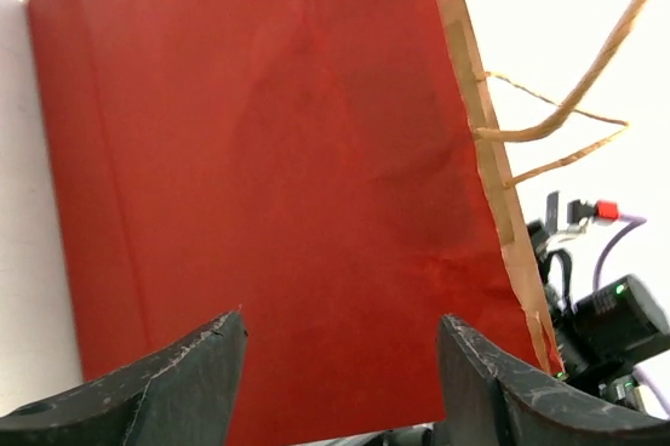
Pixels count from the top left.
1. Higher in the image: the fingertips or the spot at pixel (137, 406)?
The fingertips.
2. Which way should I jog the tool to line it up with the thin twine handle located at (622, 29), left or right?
Right.
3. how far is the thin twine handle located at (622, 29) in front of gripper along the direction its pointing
~1.8in.
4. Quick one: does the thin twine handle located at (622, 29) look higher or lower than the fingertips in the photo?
Higher.
